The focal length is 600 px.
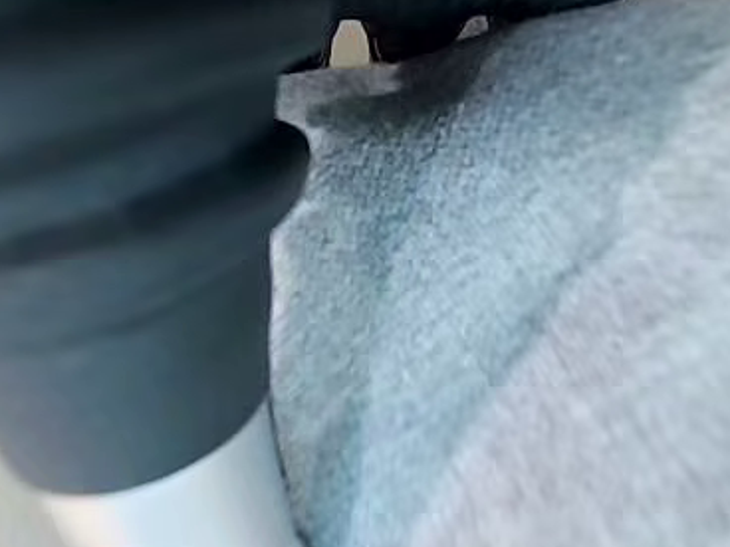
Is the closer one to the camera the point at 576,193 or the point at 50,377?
the point at 50,377

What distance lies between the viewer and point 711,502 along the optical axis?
2.44 inches

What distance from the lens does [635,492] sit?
0.221 feet

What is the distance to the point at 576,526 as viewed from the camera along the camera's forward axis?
70 millimetres

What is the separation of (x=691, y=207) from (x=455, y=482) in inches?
1.98

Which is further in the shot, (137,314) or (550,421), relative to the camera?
(550,421)

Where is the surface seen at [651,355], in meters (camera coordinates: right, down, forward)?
(0.036, 0.010, 0.076)

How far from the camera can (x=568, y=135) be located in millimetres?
99

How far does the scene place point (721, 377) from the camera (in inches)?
2.72

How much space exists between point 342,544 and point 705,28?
96 mm

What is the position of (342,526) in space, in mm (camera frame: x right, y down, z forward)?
(-3, 37, 90)

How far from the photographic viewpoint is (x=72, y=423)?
0.208 feet

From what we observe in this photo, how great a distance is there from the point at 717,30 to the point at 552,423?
6.4 centimetres

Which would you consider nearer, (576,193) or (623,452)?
(623,452)

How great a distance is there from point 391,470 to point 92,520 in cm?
4.0

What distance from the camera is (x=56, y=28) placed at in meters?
0.043

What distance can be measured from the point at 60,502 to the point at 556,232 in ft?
0.254

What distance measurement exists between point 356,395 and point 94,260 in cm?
5.0

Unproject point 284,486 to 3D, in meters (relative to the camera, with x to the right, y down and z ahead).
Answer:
(-0.011, 0.030, 0.086)

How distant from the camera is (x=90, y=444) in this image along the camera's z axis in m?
0.065

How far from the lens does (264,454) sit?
7.8 cm
